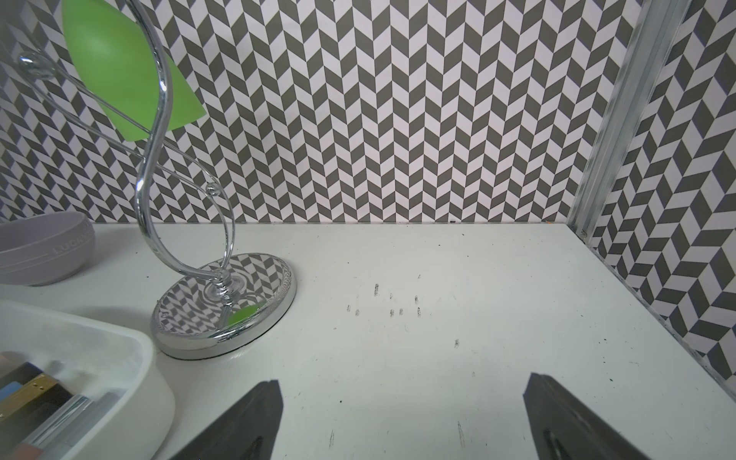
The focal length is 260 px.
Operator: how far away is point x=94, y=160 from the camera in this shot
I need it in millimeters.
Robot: 473 mm
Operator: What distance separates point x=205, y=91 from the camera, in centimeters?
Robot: 41.2 cm
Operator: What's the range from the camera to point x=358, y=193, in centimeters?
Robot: 47.5 cm
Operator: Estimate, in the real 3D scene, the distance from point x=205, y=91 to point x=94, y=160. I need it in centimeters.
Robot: 26.8 cm
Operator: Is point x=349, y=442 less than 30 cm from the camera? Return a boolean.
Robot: True
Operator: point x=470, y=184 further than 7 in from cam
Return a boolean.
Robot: True
